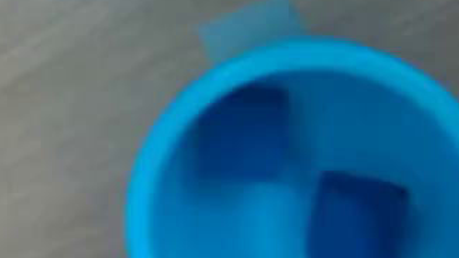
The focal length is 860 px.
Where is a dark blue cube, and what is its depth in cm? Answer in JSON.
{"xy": [359, 213], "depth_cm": 27.2}
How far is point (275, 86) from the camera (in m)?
0.288
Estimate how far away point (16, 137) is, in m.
0.306
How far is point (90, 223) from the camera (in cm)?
31.0
